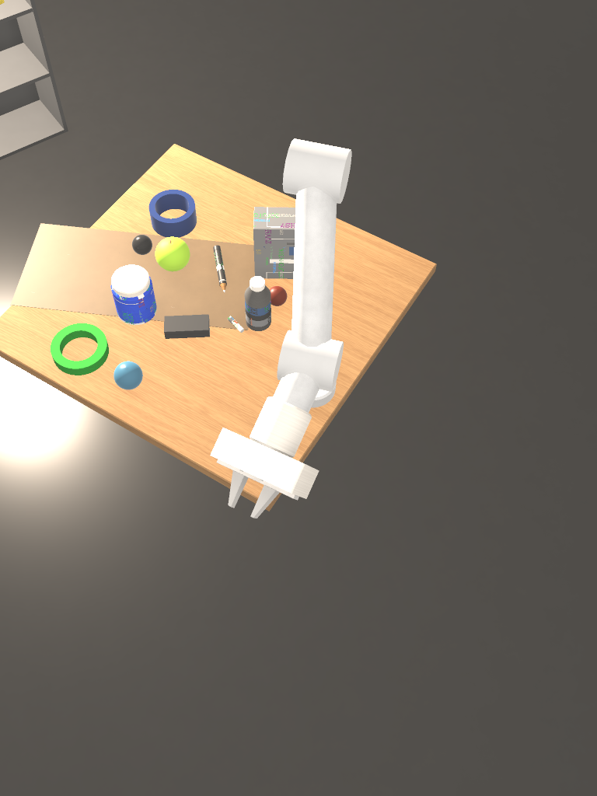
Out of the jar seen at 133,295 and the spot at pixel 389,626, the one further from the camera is the spot at pixel 389,626.
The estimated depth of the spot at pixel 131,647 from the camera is 2.10 metres.
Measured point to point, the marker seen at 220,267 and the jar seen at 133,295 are 0.23 metres apart.
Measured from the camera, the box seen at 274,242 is 1.80 metres away.
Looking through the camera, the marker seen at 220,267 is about 1.89 metres away.
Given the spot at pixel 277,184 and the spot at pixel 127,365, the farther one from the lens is the spot at pixel 277,184.
